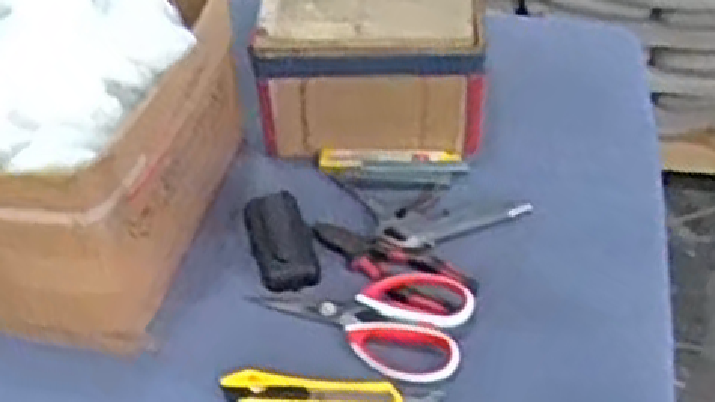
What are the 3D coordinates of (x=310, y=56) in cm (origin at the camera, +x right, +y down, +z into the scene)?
(-4.1, -12.8, 96.8)

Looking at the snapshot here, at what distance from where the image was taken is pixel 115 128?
0.813 meters

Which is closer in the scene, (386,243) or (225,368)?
(225,368)

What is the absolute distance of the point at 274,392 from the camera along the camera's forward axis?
848 millimetres

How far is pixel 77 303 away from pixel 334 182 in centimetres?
28.5

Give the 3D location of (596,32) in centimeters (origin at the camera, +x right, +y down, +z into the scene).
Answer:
(26.4, -18.6, 121.4)

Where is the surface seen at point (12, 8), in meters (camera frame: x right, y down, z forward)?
(-0.281, -0.157, 0.885)

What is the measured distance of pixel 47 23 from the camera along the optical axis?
0.880 metres

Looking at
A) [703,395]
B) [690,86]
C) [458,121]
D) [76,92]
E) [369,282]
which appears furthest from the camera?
[690,86]

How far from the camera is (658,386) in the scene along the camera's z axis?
36.97 inches

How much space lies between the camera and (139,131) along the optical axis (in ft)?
2.709

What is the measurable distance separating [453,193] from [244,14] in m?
0.349

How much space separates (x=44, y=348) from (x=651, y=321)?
0.524m

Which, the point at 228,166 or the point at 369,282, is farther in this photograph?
the point at 228,166

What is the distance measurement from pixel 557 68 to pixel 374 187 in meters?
0.270

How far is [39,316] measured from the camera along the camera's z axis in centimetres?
88.5

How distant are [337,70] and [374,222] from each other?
0.466 feet

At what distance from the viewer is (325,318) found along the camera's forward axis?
91.0 cm

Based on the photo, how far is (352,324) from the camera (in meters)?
0.902

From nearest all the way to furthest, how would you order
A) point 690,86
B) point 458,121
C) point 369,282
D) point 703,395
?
1. point 369,282
2. point 458,121
3. point 703,395
4. point 690,86

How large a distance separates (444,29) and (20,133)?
0.403 meters

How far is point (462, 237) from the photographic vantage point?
978 millimetres

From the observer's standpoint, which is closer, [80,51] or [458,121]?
[80,51]
